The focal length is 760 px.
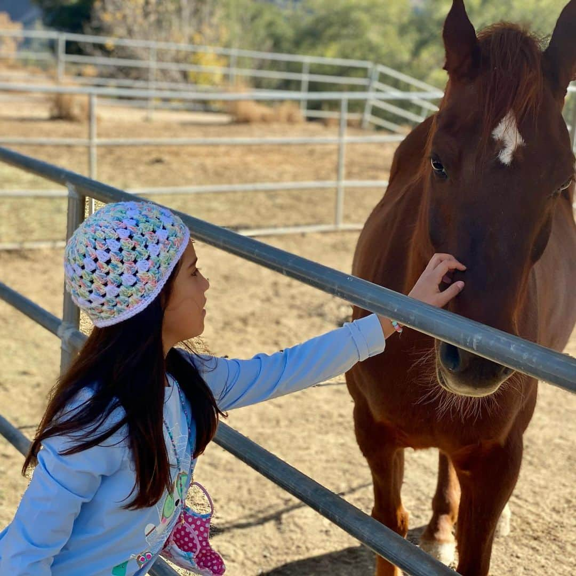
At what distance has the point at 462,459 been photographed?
2139mm

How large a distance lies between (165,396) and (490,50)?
3.55 ft

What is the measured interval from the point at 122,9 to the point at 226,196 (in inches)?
464

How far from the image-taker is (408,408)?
213 cm

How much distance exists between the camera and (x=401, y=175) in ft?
10.1

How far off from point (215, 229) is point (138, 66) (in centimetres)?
1532

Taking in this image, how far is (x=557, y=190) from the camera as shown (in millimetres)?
1688

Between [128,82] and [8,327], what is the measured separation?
33.4ft

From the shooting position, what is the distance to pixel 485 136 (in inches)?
64.6

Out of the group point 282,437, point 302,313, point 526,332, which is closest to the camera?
point 526,332

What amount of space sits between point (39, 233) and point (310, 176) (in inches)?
158

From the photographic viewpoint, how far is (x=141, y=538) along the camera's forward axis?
146cm

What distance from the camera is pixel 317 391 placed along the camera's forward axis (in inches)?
172

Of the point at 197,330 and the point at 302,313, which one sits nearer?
the point at 197,330

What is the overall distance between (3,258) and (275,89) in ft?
47.9

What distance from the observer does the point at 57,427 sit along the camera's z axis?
137cm

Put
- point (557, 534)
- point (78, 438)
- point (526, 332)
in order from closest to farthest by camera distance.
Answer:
point (78, 438) < point (526, 332) < point (557, 534)

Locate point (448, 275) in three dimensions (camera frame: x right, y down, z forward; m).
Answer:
(0.33, -0.03, 1.56)

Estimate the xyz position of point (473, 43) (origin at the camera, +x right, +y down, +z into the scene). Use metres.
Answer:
(0.45, -0.59, 1.84)

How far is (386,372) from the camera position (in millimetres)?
2195

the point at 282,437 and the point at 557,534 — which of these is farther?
the point at 282,437

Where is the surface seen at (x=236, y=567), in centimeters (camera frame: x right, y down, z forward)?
(-19, 103, 280)

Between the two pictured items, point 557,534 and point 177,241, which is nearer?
point 177,241
